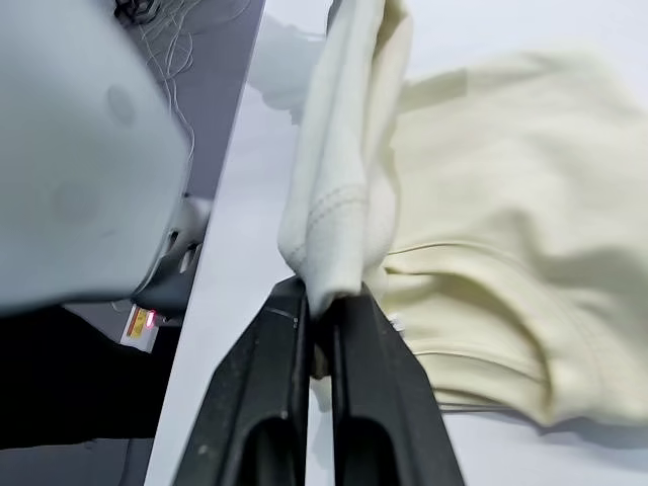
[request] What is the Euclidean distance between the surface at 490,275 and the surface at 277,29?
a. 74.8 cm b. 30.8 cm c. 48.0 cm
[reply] b
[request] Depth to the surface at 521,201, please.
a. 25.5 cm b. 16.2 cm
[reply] b
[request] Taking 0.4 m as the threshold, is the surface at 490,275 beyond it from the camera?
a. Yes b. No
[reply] b
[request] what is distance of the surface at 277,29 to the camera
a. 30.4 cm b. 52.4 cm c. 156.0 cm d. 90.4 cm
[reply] a
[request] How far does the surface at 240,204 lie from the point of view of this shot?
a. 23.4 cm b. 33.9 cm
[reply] a
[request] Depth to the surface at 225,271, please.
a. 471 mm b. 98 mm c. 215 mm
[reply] c
